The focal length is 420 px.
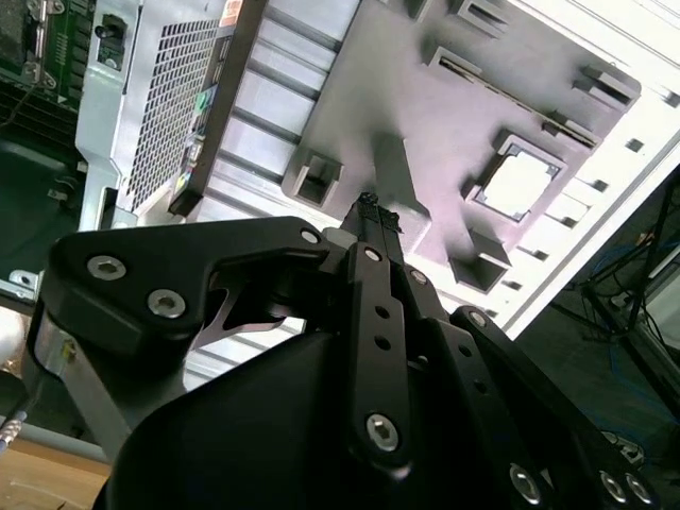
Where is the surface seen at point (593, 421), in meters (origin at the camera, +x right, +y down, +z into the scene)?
(1.065, 0.703, 1.739)

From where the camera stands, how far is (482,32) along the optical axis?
0.966 ft

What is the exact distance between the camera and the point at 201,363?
49.9 centimetres

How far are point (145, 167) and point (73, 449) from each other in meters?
0.87

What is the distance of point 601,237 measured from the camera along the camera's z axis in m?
0.39

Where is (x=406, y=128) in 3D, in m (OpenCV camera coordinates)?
(0.055, -0.100, 0.339)

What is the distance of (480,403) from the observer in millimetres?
78

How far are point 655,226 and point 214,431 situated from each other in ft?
5.11

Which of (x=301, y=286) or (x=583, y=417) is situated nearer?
(x=583, y=417)

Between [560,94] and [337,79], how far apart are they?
171mm

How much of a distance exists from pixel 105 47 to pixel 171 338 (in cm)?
15.3

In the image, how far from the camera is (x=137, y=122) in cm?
20.2

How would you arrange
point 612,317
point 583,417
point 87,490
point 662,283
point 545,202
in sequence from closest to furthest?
point 583,417 < point 545,202 < point 87,490 < point 612,317 < point 662,283

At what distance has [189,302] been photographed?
75mm

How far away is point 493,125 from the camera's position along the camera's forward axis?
334 mm

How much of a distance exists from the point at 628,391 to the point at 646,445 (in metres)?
0.39

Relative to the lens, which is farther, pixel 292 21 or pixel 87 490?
pixel 87 490

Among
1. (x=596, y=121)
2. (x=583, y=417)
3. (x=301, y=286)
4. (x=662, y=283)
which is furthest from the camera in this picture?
(x=662, y=283)

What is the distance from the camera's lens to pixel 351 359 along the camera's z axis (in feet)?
0.25

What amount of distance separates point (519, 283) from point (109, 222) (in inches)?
14.28

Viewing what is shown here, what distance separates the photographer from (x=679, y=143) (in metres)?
0.34

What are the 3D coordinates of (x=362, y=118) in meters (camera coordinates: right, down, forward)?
(0.020, -0.108, 0.337)

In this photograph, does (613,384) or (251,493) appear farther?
(613,384)
